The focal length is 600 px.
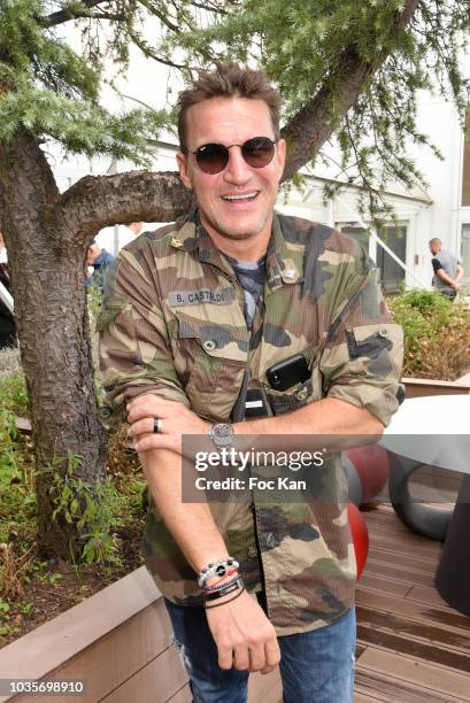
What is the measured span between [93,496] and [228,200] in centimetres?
139

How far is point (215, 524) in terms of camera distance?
1.38 m

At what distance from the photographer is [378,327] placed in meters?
1.39

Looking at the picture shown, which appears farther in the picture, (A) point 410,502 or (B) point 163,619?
(A) point 410,502

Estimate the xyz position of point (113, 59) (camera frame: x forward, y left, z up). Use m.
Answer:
(2.87, 0.58, 1.40)

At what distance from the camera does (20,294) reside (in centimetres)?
224

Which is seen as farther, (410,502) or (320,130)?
(410,502)

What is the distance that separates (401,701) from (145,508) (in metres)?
1.28

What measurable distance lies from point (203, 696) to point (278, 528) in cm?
52

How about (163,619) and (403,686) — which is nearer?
(163,619)

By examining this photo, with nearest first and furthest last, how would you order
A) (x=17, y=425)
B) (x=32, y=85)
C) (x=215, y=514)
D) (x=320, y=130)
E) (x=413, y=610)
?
(x=215, y=514) < (x=32, y=85) < (x=320, y=130) < (x=413, y=610) < (x=17, y=425)

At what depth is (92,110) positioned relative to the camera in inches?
69.4

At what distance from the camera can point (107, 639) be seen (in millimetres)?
1720

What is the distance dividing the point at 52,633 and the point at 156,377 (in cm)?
87

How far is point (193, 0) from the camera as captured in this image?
2.61m

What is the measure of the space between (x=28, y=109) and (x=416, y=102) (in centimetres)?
177

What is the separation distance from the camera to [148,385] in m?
1.34

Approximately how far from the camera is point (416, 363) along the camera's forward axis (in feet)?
18.4

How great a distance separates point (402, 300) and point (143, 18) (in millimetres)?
4610

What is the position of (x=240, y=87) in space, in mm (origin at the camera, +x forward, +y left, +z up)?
(1408, -13, 617)

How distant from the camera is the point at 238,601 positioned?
1252mm

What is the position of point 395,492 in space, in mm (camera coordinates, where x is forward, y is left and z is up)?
(3699, -990, -866)

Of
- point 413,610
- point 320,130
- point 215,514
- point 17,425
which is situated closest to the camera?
point 215,514
